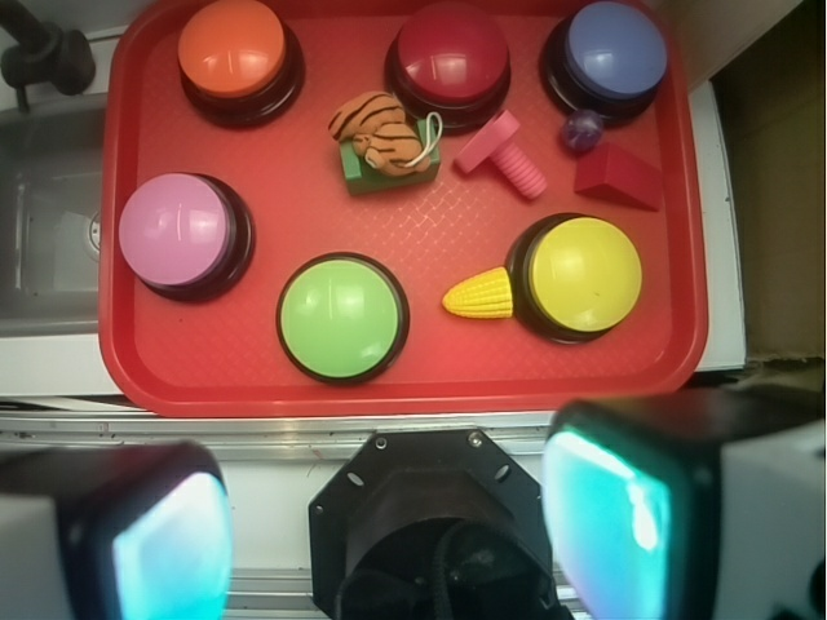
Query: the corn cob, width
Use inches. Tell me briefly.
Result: Something like 1.1 inches.
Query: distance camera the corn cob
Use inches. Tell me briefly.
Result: Looks like 10.6 inches.
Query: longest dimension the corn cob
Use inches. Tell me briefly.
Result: Looks like 1.6 inches.
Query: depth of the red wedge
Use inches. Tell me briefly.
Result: The depth is 11.1 inches.
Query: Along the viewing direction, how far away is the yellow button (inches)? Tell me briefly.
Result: Close to 10.1 inches.
